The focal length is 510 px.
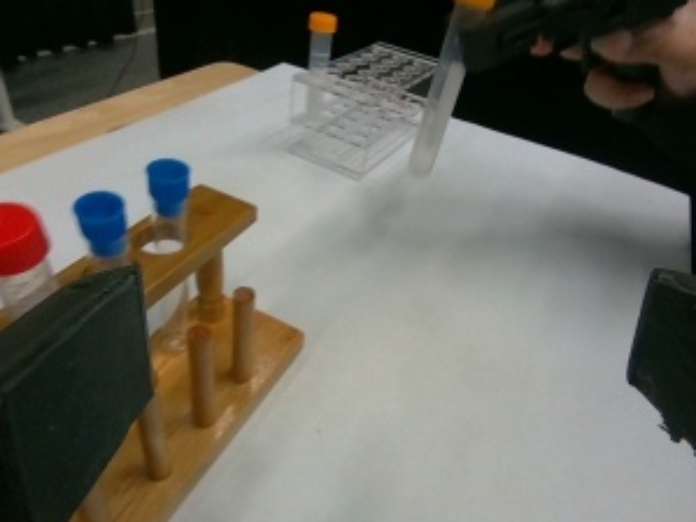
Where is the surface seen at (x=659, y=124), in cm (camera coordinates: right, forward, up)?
(20.0, 32.5, 8.7)

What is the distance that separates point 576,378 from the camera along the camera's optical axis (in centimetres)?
30.3

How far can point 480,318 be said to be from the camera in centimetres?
33.3

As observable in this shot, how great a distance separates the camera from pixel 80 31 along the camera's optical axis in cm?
221.5

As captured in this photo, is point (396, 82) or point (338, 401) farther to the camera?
point (396, 82)

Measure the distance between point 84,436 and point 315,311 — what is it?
0.25 m

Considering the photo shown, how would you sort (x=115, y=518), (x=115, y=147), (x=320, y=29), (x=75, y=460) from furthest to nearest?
(x=115, y=147)
(x=320, y=29)
(x=115, y=518)
(x=75, y=460)

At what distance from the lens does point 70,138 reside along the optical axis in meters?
0.48

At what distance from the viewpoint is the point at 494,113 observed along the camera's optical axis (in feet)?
2.78

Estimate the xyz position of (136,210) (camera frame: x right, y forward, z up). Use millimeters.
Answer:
(-157, 371, 37)

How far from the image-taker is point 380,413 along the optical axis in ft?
0.86

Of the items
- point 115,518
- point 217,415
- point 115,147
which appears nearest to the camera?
point 115,518

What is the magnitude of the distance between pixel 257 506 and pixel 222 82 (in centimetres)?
55.6

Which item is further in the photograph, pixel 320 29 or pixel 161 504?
pixel 320 29

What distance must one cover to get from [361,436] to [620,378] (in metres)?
0.17

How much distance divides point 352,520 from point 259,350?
9.5cm

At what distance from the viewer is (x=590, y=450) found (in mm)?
264

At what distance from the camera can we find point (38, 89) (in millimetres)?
1900

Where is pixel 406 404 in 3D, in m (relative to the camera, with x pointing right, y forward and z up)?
(0.031, 0.271, -0.077)

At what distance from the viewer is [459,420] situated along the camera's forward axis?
0.27 m

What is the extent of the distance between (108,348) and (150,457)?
0.14 meters

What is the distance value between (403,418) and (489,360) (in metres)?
0.07

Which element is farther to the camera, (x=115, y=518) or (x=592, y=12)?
(x=592, y=12)
